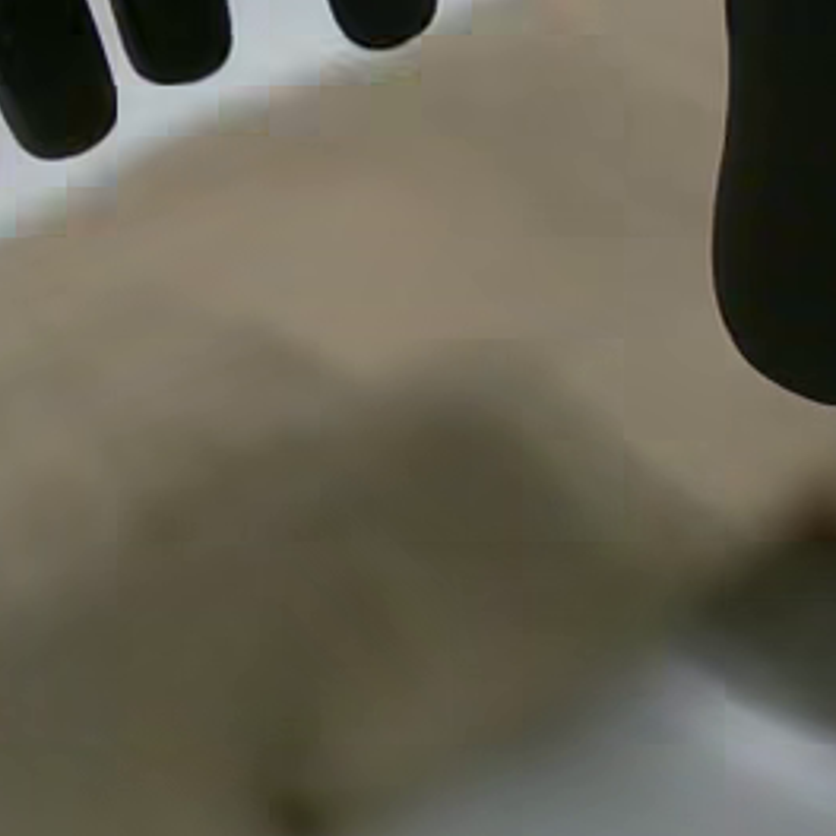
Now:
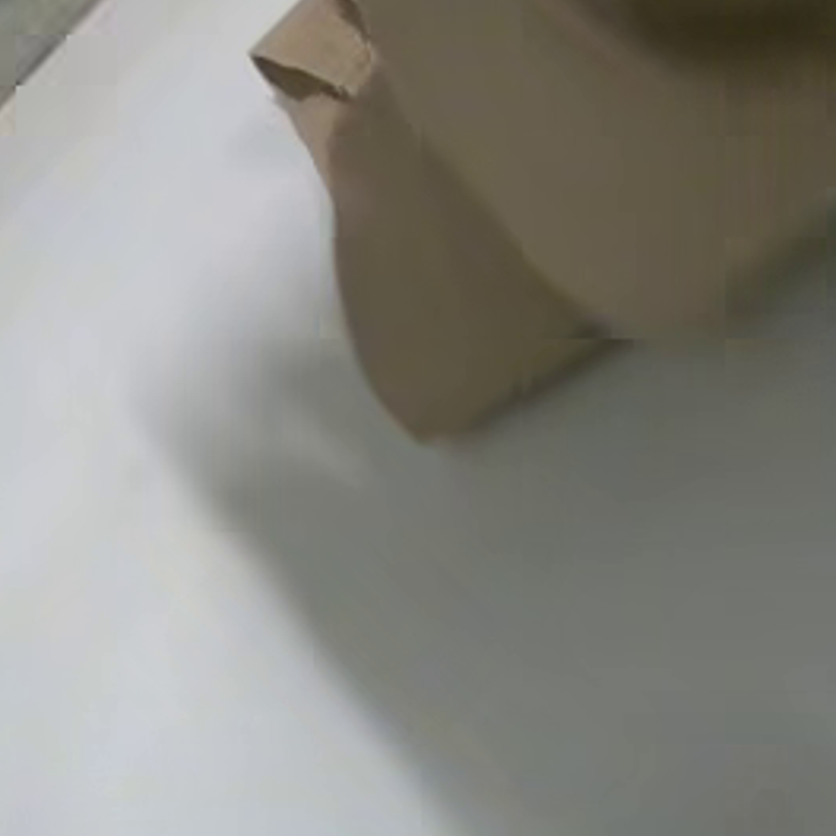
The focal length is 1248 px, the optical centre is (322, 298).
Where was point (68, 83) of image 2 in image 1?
out of view
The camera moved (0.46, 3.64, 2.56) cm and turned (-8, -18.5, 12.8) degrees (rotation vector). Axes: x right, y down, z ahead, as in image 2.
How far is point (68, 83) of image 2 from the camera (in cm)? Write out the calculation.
Match in image 1: out of view, so can't triangulate
Depth by eye ≈ 53.2 cm
